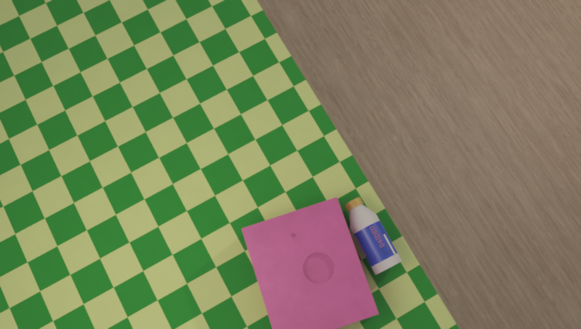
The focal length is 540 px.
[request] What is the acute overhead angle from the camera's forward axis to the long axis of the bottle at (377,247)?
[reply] 25 degrees
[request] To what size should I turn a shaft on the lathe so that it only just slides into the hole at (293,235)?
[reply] 0.8 cm
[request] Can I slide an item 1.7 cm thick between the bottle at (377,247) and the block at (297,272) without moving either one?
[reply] no
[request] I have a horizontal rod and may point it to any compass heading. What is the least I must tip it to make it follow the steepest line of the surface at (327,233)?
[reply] 0 degrees
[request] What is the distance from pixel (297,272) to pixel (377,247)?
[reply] 14.0 cm
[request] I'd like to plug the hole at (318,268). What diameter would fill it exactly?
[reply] 5.0 cm
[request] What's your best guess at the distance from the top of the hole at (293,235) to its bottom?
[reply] 0.3 cm
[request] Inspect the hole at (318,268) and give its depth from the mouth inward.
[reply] 0.5 cm
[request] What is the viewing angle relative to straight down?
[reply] 14 degrees
